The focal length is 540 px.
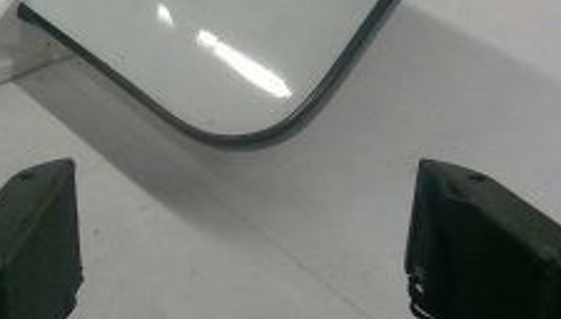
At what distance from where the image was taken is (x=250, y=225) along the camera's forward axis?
0.18m

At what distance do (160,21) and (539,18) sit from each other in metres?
0.25

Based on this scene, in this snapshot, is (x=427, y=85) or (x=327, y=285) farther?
(x=427, y=85)

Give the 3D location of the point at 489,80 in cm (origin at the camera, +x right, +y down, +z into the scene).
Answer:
(9.9, -3.8, 28.0)

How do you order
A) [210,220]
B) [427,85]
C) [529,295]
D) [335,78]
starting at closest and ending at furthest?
[529,295] < [335,78] < [210,220] < [427,85]

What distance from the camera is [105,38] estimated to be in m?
0.18

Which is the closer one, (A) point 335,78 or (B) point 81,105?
(A) point 335,78

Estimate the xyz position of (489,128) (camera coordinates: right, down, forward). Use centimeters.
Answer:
(9.0, -1.4, 25.4)

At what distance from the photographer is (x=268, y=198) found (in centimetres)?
19.4

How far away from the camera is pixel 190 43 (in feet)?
0.56

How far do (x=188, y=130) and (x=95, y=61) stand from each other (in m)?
0.04

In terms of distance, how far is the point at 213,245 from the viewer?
0.17 meters

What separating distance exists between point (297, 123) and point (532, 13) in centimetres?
24.1

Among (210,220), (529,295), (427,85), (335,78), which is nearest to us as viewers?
(529,295)

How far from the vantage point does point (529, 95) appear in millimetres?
280

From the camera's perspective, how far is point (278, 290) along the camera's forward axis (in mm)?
170

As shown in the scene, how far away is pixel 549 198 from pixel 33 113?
0.20m

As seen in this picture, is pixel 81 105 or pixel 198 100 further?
pixel 81 105

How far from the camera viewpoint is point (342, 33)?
0.16 metres

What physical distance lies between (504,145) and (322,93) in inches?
4.74

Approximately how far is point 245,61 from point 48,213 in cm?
9.7

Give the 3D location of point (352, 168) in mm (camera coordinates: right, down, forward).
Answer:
(27, 3, 215)

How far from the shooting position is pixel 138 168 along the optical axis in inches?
7.42
